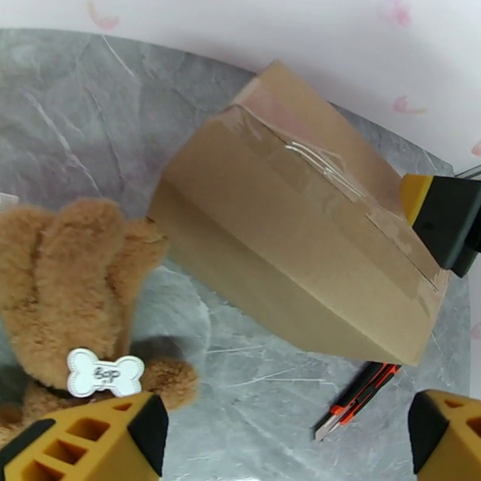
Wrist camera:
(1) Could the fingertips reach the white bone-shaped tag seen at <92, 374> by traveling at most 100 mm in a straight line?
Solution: no
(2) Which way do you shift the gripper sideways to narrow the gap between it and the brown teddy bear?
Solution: left
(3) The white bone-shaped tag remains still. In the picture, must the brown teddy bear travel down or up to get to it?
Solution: down
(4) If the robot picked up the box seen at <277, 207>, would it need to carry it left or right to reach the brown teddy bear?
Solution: left
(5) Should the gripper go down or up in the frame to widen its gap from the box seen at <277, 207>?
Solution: down
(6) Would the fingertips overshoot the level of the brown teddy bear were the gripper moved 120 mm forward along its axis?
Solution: yes
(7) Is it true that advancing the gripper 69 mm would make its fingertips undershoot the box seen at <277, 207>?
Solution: yes
